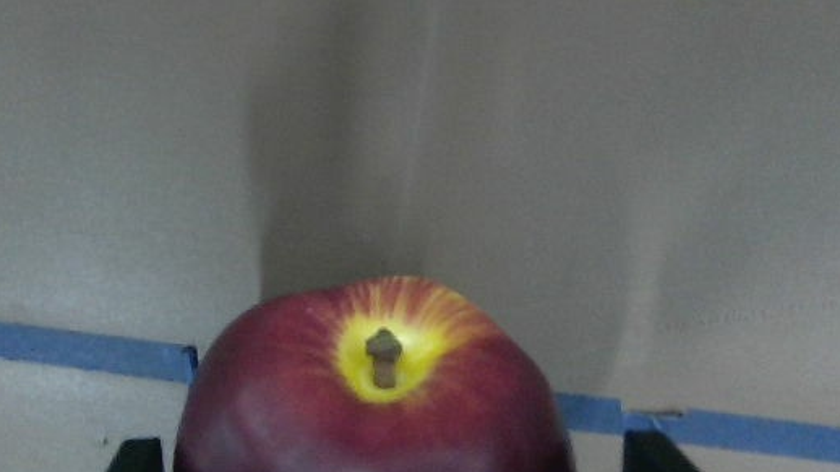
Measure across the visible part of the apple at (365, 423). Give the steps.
Real size ≈ 6.7 cm
Edge pixels: (182, 423), (561, 423)
Size in the image = 561 - 182 = 379 px
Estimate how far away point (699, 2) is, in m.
0.156
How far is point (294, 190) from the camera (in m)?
0.170
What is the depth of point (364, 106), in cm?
16.4
